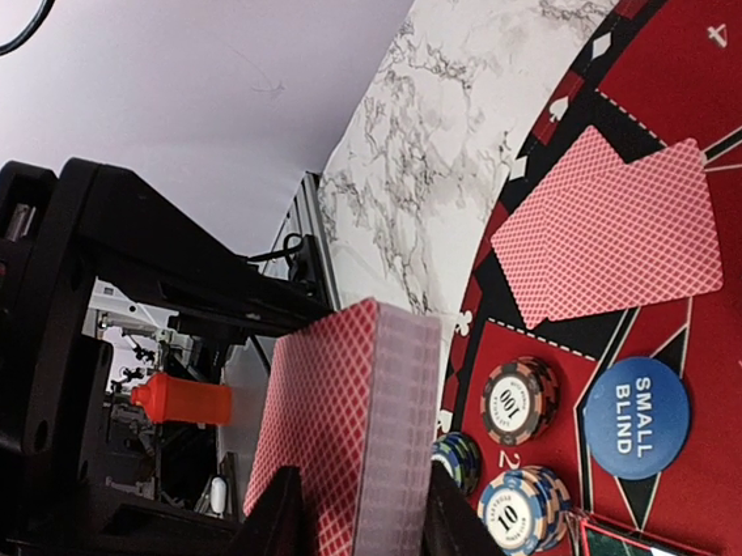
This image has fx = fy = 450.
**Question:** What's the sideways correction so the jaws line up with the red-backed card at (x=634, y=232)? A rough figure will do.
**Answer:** My estimate is 117 mm right.

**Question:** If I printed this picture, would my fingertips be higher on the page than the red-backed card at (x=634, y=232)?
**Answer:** No.

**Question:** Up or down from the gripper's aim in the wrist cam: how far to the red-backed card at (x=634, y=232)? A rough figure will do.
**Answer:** Estimate: 24 mm up.

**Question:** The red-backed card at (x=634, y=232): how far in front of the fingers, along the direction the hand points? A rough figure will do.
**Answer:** That'd be 92 mm.

